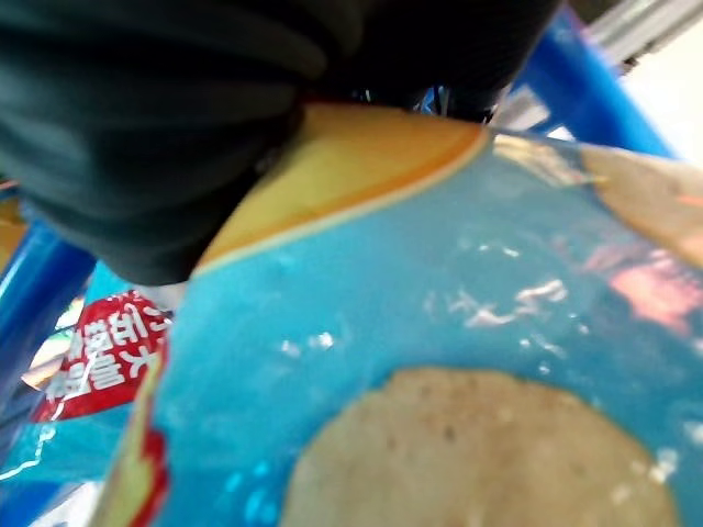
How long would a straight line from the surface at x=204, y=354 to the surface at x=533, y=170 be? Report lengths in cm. 6.5cm.
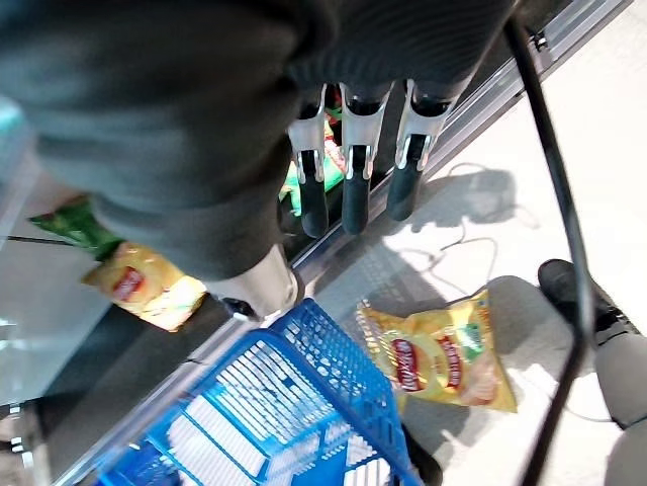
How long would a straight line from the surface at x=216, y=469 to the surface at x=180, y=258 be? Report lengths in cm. 75.8cm.
